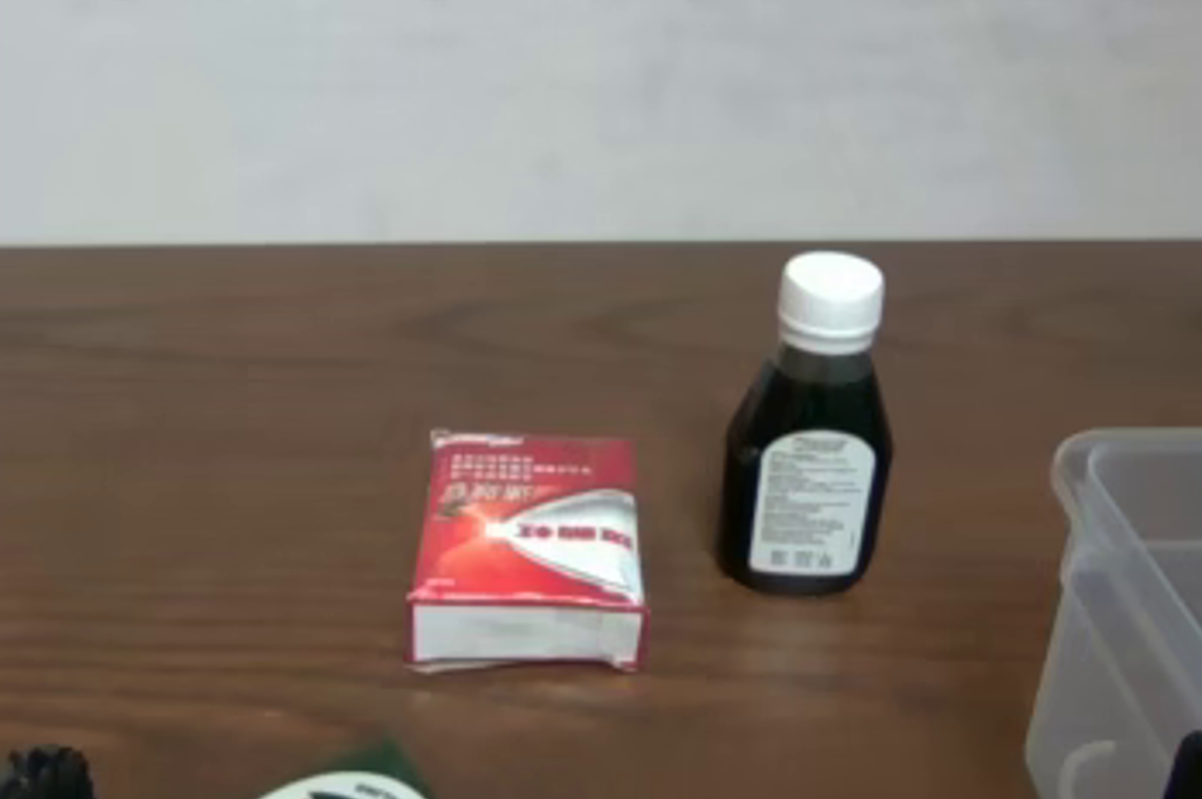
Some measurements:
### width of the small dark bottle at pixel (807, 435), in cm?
4.8 centimetres.

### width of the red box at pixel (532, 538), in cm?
6.5 centimetres.

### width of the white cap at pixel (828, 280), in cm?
2.9 centimetres.

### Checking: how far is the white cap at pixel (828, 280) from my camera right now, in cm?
32.7 centimetres.

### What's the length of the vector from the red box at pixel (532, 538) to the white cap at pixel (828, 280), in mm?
117 millimetres.

